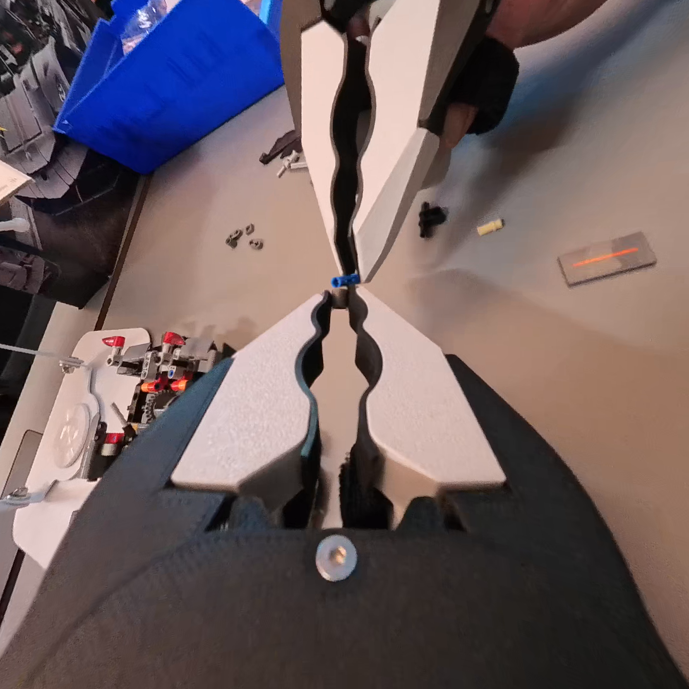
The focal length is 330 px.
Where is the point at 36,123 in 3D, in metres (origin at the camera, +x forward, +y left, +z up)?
(0.364, 0.357, 0.255)

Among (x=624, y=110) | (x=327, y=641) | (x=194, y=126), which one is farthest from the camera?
(x=194, y=126)

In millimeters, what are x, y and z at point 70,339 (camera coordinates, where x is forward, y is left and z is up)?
(431, 361, 7)

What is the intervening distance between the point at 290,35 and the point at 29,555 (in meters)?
0.48

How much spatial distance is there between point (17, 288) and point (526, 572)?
53.9 cm

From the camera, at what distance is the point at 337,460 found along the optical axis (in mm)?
197

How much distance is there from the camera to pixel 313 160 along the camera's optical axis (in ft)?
0.47

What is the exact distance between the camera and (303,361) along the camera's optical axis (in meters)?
0.10

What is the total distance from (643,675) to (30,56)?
0.64 m

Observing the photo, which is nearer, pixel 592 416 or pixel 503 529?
pixel 503 529

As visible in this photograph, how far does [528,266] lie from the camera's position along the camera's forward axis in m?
0.17

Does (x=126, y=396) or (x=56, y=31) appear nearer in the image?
(x=126, y=396)

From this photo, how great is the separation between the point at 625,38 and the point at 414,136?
0.17 m

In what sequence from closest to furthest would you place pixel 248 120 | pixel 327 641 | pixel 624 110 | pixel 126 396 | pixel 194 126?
pixel 327 641, pixel 624 110, pixel 126 396, pixel 248 120, pixel 194 126

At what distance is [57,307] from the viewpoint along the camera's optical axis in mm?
487

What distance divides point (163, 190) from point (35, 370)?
312mm

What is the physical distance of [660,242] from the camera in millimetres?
145

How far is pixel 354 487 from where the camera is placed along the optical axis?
179 mm

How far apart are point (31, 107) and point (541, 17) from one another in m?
0.52

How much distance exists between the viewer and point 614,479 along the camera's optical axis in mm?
135

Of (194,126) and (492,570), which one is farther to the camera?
(194,126)

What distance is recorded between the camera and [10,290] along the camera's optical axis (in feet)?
3.09

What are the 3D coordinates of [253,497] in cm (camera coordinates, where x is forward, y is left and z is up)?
(6.5, 1.8, -2.9)
